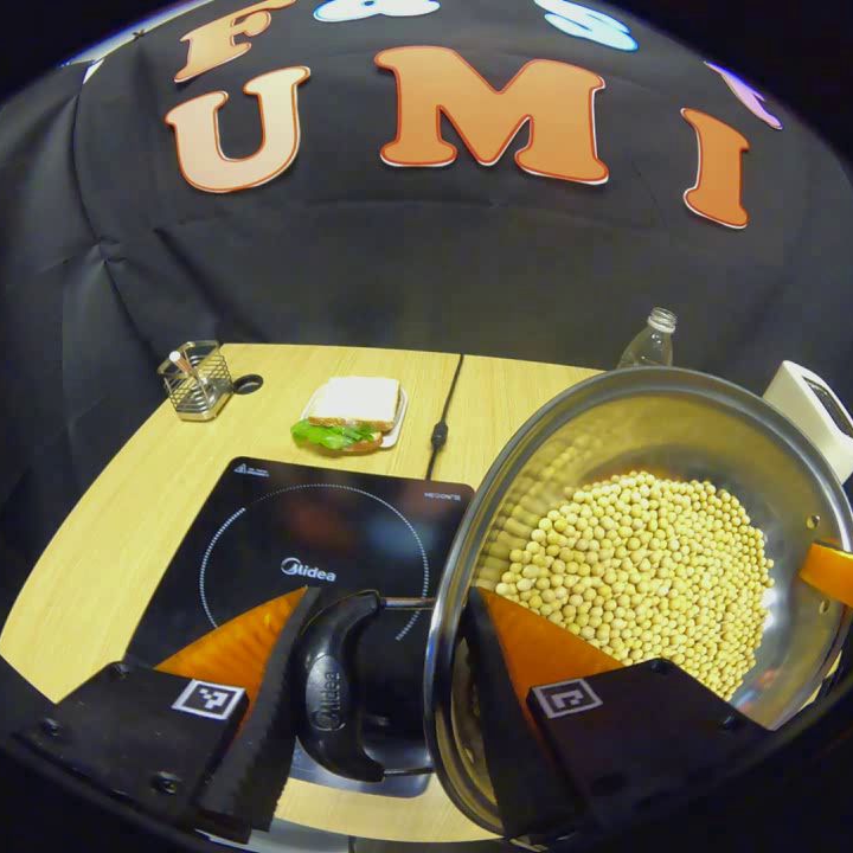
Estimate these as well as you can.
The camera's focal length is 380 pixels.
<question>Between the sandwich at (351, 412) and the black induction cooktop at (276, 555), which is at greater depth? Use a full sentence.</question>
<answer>Checking the sandwich at (351, 412) against the black induction cooktop at (276, 555), the farther from the camera turns out to be the sandwich.</answer>
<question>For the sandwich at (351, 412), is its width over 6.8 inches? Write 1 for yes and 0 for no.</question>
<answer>0</answer>
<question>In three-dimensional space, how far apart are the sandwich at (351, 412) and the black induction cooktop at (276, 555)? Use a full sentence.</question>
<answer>The straight-line distance between the sandwich at (351, 412) and the black induction cooktop at (276, 555) is 21.7 centimeters.</answer>
